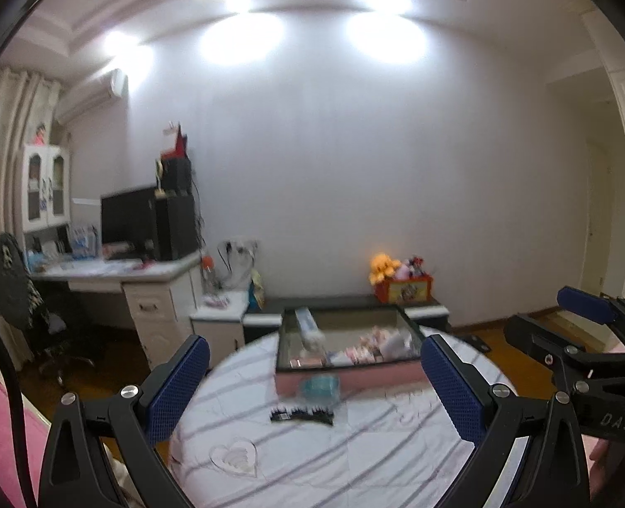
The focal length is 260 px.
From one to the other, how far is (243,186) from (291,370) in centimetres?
130.4

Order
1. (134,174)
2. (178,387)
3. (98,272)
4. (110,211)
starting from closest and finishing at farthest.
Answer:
(178,387), (98,272), (110,211), (134,174)

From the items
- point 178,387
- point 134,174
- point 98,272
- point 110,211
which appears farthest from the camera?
point 134,174

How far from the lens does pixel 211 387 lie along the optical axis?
362mm

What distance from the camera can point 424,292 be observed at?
1400mm

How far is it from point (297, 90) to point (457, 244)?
145.8 centimetres

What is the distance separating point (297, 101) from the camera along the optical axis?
1.38 meters

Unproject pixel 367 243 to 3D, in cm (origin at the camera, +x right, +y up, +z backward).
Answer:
(33.5, 6.3, -154.6)

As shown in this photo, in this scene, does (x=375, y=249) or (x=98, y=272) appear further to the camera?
(x=375, y=249)

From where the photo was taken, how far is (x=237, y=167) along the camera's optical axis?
143.8 cm

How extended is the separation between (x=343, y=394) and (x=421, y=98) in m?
1.77

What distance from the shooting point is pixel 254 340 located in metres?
1.26

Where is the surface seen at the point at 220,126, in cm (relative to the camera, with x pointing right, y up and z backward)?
(-57.6, 80.0, -138.6)

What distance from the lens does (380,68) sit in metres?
1.34

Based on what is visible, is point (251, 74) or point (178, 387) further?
point (251, 74)

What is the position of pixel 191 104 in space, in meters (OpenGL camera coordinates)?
(-0.800, 1.000, -1.348)

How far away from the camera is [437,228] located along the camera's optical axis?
153.9 centimetres

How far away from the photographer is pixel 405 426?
0.909ft

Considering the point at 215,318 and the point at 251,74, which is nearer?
the point at 215,318

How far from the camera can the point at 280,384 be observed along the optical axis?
0.36m

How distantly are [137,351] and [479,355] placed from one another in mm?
2025

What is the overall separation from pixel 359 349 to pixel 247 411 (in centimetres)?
22.8

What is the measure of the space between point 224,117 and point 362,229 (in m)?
1.12
